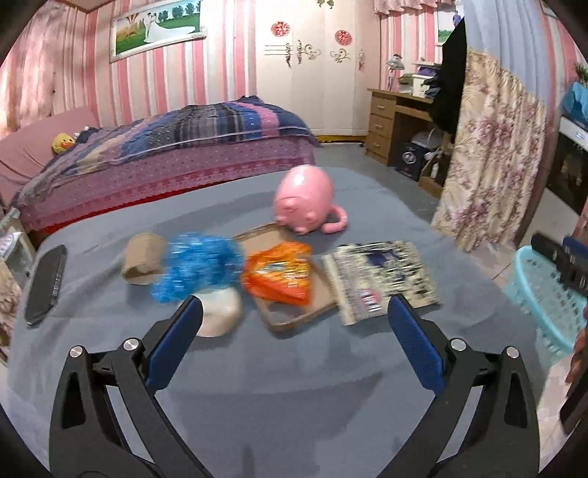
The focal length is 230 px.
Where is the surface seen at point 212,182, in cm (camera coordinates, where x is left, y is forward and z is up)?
(41.1, 108.0, 25.9)

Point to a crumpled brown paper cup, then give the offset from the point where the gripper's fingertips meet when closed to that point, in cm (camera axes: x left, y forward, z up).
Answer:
(143, 263), offset (16.1, 7.3, 0.3)

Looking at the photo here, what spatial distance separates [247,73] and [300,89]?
82.4 cm

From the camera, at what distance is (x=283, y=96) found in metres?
2.12

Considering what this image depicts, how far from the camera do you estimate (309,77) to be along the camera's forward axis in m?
2.07

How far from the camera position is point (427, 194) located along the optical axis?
1.54 metres

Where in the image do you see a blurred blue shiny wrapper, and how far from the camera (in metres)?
(200, 267), 0.177 metres

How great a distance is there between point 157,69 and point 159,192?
2254mm

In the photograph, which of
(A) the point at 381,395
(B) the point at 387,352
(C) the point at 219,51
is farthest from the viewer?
(C) the point at 219,51

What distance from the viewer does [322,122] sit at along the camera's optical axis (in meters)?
2.44

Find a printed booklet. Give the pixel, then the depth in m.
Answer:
(382,279), 0.209 m

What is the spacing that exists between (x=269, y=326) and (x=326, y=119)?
8.789 ft

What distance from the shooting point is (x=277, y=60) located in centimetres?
185.7

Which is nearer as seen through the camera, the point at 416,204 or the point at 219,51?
the point at 416,204

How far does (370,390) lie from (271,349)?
0.291 ft

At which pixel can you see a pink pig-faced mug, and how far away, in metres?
(305, 200), 0.267 metres

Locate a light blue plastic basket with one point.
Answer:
[544,302]

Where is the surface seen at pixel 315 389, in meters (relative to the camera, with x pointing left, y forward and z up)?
(-0.016, 0.143, -0.118)

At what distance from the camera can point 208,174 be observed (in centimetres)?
105.1

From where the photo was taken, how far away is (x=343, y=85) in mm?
2207

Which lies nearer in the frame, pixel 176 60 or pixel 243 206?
pixel 243 206

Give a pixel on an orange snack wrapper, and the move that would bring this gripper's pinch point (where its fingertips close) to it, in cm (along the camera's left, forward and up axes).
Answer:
[281,276], offset (1.1, 8.0, -0.5)

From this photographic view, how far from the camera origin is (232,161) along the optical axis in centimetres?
105.4
